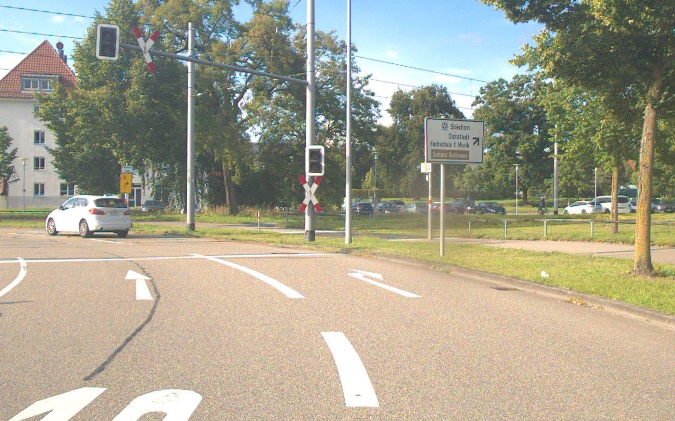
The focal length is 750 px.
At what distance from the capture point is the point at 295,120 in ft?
180

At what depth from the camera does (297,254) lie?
20.7 meters

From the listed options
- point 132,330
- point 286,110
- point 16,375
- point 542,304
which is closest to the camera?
point 16,375

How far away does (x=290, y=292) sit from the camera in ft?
40.1

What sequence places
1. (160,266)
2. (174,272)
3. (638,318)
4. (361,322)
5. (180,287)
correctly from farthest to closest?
(160,266) > (174,272) > (180,287) > (638,318) > (361,322)

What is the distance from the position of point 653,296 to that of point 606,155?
1699 cm

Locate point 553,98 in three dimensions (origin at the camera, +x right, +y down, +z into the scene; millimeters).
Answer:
(8003, -3945, 27638)

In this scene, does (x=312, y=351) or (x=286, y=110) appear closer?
(x=312, y=351)

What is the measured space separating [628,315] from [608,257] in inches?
342

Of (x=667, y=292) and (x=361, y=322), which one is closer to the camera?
(x=361, y=322)

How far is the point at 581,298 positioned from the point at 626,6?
16.2ft

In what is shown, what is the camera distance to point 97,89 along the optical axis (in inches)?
1465

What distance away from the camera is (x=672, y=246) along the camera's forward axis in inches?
857

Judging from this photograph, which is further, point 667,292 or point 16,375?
point 667,292

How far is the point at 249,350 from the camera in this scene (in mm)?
7430

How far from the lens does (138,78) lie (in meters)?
34.8

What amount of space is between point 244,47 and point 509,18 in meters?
29.2

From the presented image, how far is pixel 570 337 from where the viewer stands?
330 inches

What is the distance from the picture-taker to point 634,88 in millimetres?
15937

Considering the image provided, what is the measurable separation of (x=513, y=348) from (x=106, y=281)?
822 centimetres

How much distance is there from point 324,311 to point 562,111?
20151 mm

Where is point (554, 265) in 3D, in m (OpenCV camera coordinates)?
(4.90, 1.19, 16.92)

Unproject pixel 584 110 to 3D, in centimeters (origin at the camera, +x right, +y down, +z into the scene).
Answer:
(856, -331, 2586)
